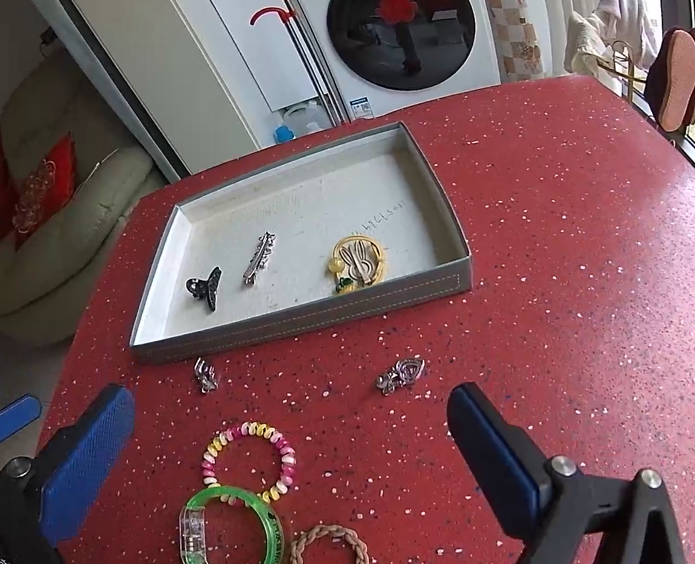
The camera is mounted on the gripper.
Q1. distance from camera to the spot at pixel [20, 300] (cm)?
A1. 96.8

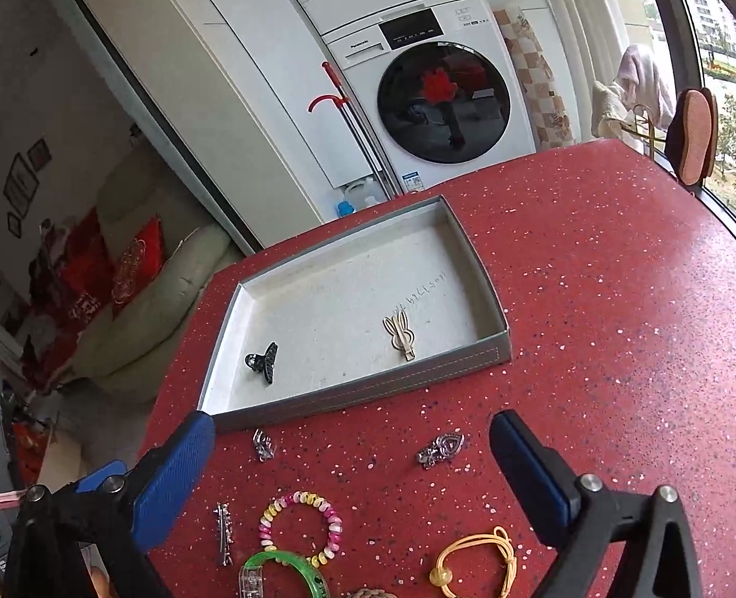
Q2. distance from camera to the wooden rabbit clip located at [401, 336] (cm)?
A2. 27.8

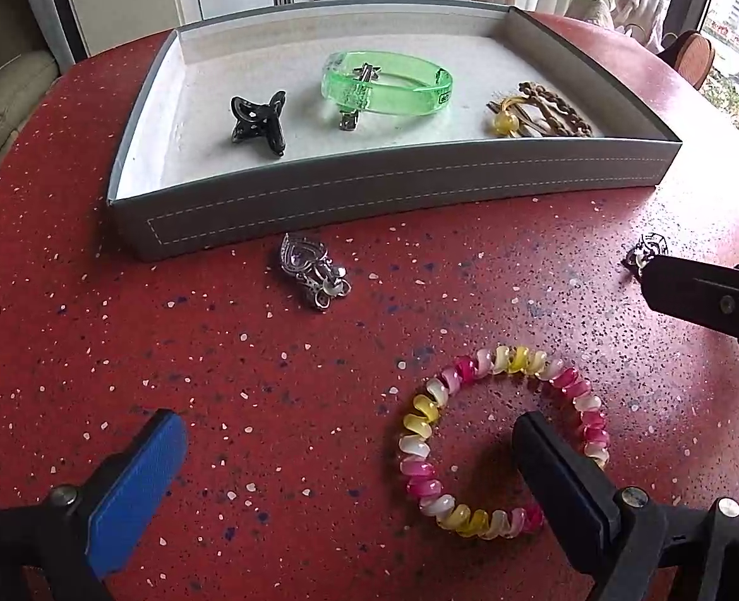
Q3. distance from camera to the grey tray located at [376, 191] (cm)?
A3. 14.8

